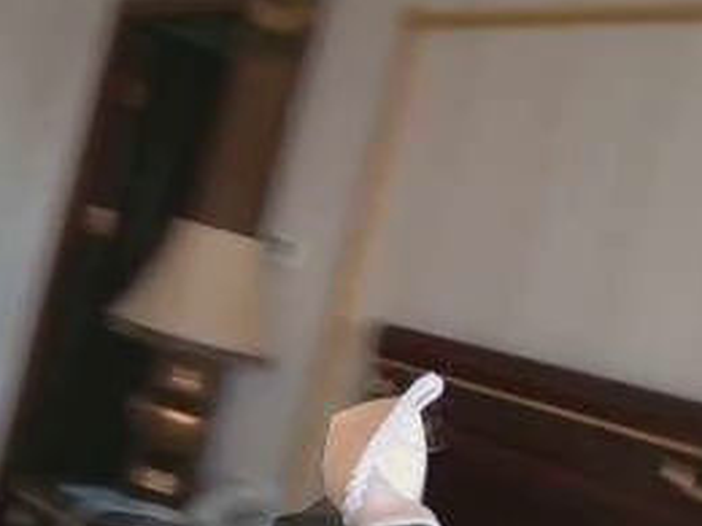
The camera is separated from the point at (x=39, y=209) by 3.831 meters.
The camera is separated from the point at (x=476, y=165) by 2.564 meters.
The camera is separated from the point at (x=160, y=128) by 3.881 meters.
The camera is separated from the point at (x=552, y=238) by 2.375 meters.
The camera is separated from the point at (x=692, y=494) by 1.966 meters.
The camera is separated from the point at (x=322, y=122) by 2.974 meters.
